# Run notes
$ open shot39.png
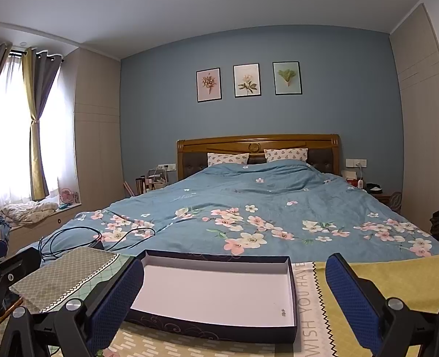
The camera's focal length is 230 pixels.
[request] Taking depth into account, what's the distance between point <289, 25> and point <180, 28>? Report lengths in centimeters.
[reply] 129
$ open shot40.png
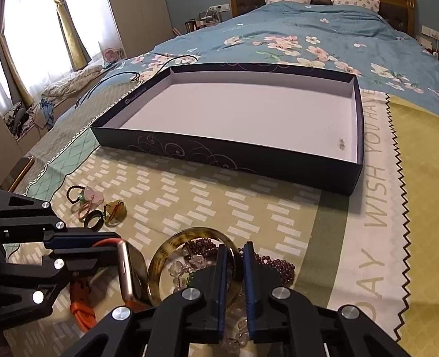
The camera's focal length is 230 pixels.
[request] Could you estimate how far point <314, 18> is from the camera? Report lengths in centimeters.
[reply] 119
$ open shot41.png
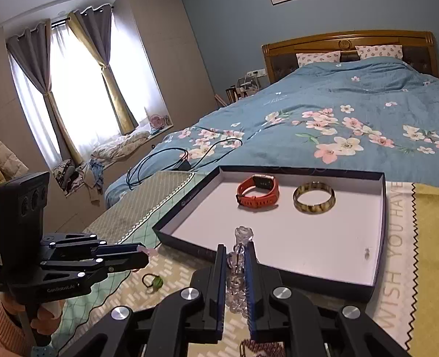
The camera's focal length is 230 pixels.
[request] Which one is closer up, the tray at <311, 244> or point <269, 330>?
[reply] point <269, 330>
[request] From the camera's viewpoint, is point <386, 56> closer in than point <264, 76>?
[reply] Yes.
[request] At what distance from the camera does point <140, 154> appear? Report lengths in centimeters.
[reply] 230
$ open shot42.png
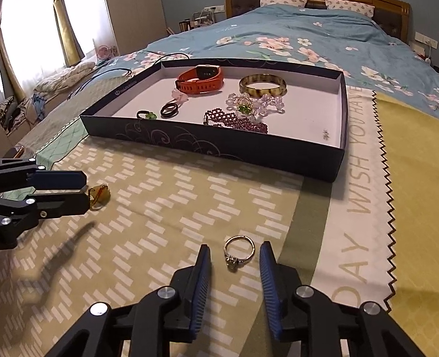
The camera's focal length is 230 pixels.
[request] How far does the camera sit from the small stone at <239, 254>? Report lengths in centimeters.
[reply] 13
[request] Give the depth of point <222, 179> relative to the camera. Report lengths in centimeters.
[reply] 17
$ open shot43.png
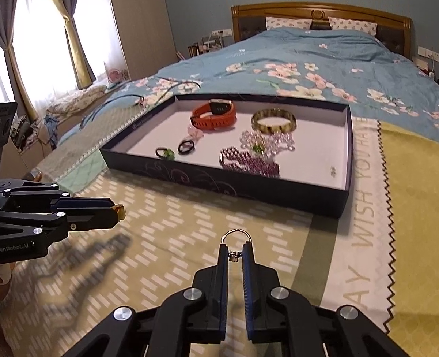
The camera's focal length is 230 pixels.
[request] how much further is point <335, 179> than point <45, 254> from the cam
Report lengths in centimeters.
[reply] 9
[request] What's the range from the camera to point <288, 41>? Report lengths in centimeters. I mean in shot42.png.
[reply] 70
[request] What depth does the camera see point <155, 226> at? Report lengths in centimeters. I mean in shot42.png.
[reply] 15
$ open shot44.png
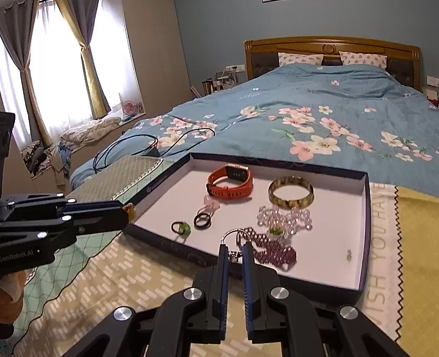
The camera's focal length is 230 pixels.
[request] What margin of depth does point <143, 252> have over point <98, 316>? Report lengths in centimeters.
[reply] 8
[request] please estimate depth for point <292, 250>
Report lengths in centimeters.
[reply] 21
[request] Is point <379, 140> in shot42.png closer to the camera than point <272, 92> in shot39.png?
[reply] Yes.
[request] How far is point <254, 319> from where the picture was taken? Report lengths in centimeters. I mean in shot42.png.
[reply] 10
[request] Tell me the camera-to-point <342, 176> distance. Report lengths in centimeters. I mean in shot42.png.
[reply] 16
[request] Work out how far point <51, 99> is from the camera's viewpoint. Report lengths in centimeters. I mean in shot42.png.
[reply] 156
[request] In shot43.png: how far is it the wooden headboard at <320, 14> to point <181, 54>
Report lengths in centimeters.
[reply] 185
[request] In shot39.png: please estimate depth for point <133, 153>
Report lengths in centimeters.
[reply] 293
